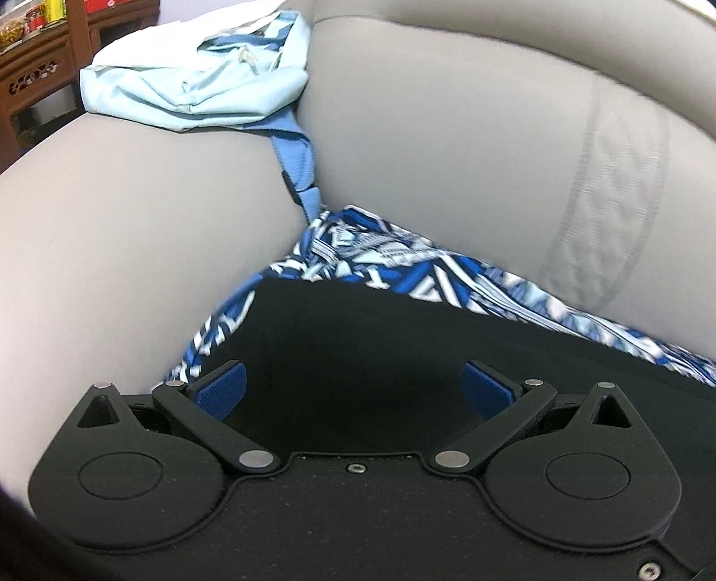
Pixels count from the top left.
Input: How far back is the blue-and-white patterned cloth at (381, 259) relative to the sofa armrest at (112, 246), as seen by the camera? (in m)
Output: 0.107
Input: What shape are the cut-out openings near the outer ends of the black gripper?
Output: Triangular
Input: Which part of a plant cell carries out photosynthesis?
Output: The chloroplast
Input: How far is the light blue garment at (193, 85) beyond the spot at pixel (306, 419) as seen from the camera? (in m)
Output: 0.065
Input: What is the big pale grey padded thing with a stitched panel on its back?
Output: A sofa
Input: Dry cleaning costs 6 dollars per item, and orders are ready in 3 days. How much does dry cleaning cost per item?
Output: Dry cleaning costs 6 dollars per item.
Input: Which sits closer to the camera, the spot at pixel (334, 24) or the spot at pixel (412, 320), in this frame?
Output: spot at pixel (412, 320)
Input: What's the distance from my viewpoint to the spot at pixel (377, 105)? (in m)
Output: 0.313
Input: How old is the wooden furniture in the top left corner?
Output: Can't tell from the photo
